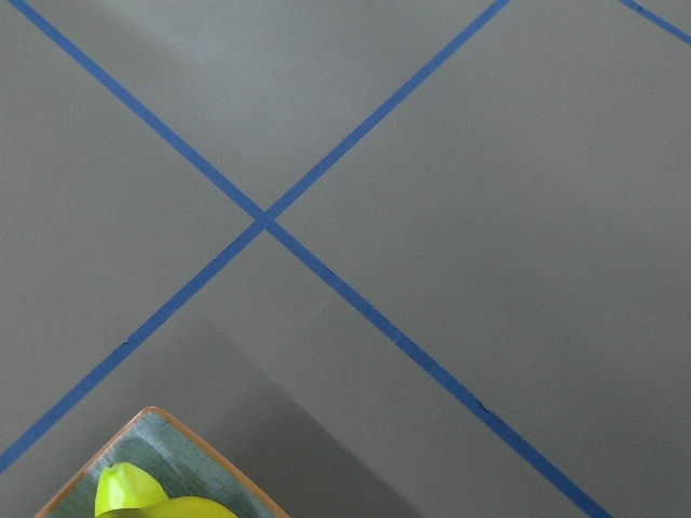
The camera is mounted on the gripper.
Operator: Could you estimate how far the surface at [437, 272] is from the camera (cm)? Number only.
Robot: 38.4
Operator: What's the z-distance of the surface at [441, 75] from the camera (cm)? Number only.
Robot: 44.8
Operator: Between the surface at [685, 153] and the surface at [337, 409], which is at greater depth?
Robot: surface at [685, 153]
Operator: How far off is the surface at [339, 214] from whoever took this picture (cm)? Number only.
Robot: 39.9
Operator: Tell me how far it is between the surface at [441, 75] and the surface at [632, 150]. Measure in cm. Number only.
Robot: 17.5
